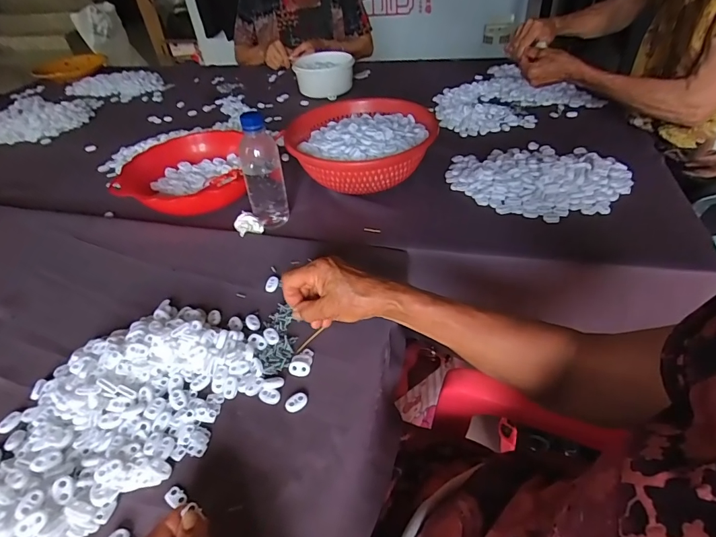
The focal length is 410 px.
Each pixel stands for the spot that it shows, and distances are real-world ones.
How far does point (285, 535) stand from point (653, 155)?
0.853 metres

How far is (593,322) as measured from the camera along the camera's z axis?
0.587 m

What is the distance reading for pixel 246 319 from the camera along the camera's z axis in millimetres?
499

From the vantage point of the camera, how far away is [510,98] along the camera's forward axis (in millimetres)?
994

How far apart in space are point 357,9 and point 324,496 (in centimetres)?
145.8

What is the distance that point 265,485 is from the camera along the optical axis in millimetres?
357

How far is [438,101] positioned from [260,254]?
2.196 feet

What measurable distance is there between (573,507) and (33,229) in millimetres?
817

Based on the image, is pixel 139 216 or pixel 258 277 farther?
pixel 139 216

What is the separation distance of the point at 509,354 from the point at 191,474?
312 millimetres

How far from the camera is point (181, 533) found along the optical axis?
11.49 inches

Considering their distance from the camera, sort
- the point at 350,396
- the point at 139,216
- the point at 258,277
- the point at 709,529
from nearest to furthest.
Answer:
the point at 709,529 → the point at 350,396 → the point at 258,277 → the point at 139,216

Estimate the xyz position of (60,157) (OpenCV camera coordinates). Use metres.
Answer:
(-0.676, -0.253, 0.942)

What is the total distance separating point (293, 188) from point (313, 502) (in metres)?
0.529

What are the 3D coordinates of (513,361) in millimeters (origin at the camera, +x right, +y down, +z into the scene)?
(149, 89, 397)

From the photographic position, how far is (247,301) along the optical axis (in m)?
0.532

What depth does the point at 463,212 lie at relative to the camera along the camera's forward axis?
666 mm

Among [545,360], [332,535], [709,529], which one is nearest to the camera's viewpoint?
[709,529]

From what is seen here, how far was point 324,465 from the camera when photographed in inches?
14.49

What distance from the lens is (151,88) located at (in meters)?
1.284

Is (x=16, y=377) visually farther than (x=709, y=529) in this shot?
Yes

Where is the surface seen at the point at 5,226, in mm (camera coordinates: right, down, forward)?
(-596, -71, 701)

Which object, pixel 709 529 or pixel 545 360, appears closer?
pixel 709 529
